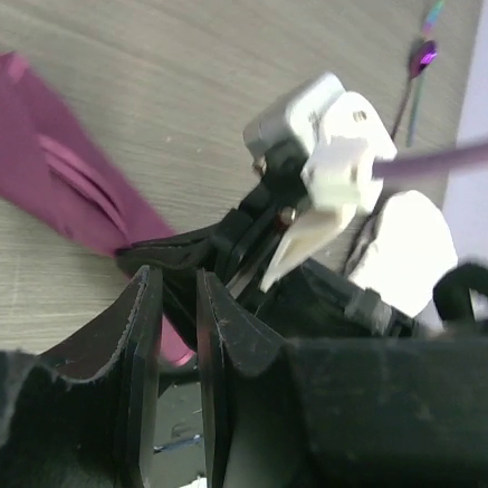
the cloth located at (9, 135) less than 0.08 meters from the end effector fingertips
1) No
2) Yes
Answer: 1)
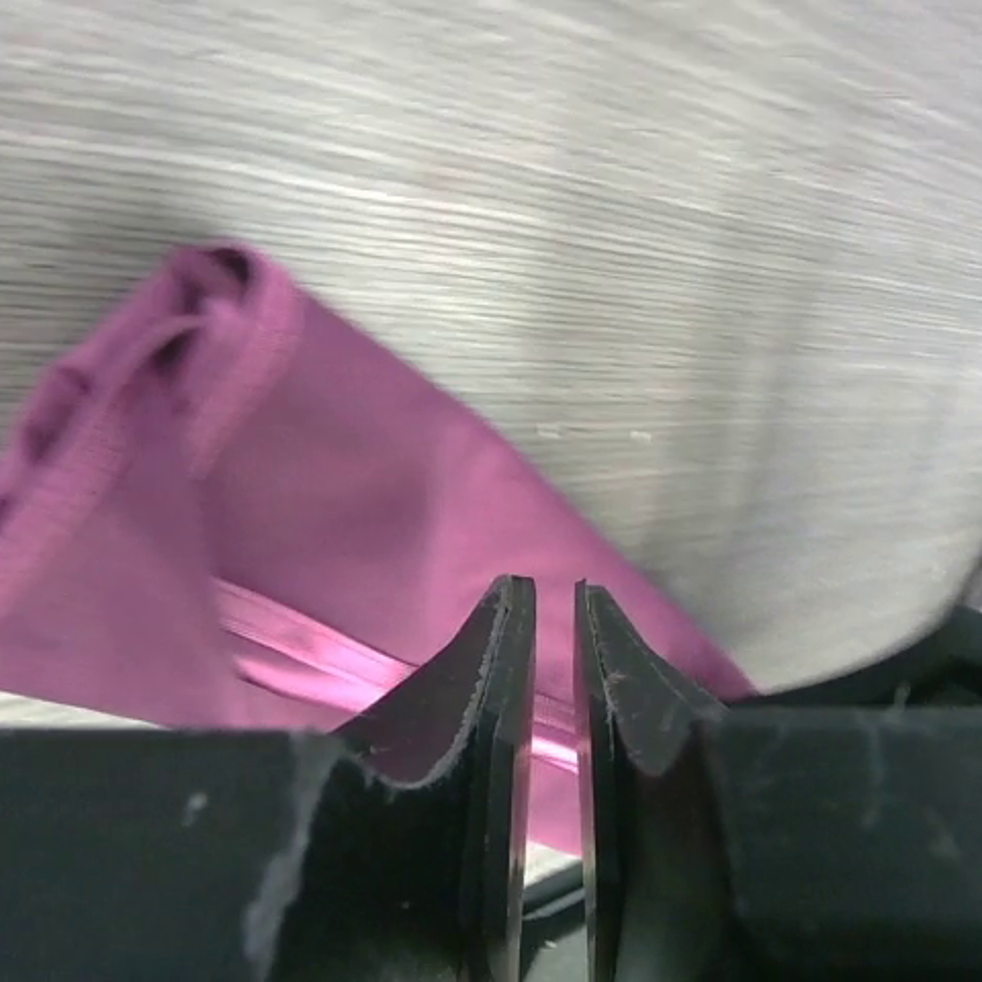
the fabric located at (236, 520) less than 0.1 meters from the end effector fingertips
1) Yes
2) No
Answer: 1)
